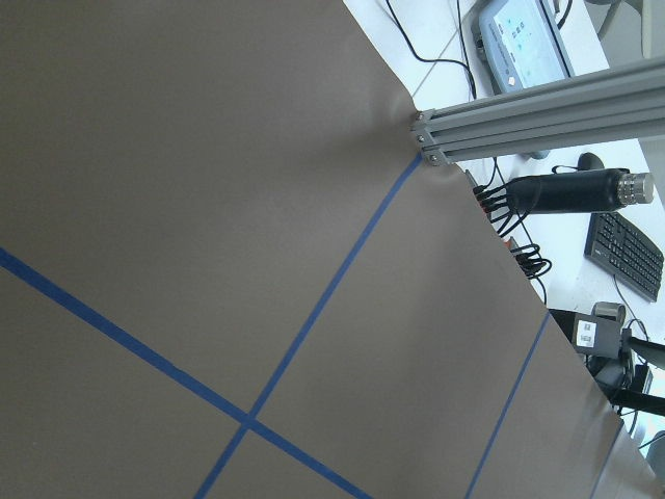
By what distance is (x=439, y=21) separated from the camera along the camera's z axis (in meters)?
0.767

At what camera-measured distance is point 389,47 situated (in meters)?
0.703

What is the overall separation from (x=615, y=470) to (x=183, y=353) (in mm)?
1004

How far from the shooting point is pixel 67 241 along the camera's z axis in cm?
36.2

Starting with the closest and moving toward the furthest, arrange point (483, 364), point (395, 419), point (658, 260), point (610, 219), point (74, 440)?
1. point (74, 440)
2. point (395, 419)
3. point (483, 364)
4. point (610, 219)
5. point (658, 260)

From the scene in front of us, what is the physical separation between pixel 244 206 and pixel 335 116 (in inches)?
5.70

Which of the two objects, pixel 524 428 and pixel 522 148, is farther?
pixel 524 428

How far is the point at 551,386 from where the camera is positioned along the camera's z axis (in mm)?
821

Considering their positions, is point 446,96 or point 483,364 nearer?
point 483,364

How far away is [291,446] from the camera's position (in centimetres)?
49.5

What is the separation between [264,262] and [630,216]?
1.168 metres

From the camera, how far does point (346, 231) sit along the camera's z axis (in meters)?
0.528

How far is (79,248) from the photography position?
367 millimetres

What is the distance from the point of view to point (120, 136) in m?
0.382

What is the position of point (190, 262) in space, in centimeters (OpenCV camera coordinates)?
(-12.4, 1.0, 42.1)

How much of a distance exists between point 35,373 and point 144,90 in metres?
0.233

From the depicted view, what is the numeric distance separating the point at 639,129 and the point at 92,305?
0.482m

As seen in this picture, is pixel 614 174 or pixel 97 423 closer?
pixel 97 423

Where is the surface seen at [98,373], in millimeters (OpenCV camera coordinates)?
(-184, 96, 378)

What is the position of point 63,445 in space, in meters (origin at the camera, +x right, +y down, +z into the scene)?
(-0.204, 0.148, 0.365)

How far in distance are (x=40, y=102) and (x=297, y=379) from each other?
0.333 meters

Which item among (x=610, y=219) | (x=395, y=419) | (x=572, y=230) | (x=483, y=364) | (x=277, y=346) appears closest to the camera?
(x=277, y=346)

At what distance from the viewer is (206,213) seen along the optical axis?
0.428 m
